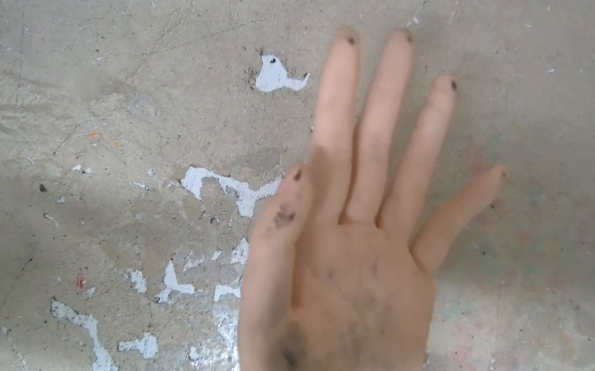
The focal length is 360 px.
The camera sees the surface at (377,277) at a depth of 15.0 cm.
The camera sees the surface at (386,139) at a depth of 16.2 cm.
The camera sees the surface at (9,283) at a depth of 21.3 cm.
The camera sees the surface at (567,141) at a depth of 20.1 cm.
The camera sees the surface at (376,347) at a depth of 14.2 cm.
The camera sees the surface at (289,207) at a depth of 12.3 cm.
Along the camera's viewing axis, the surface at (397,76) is 16.5 cm out.
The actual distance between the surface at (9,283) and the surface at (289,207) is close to 19.8 cm.
